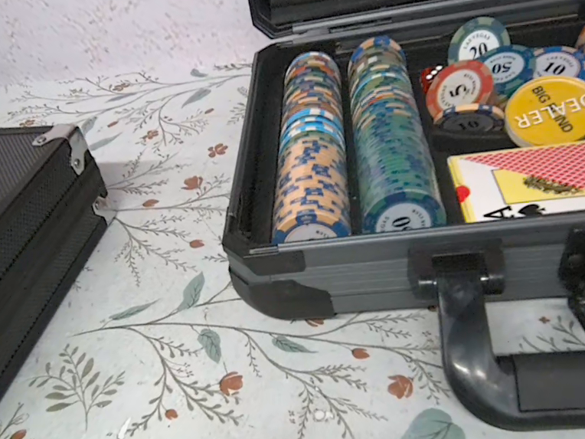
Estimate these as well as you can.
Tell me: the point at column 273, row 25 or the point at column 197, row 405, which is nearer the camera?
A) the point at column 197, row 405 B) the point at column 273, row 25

A

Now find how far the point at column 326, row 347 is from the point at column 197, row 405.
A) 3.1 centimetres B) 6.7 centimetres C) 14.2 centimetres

B

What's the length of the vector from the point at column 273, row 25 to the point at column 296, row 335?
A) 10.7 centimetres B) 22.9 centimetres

B

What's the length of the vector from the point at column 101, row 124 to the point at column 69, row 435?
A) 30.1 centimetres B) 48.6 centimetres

A

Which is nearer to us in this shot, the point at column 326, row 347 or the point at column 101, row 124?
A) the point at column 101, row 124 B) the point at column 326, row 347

B

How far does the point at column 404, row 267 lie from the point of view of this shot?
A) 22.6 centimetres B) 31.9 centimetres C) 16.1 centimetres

A

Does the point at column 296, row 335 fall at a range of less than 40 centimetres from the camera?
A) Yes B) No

A

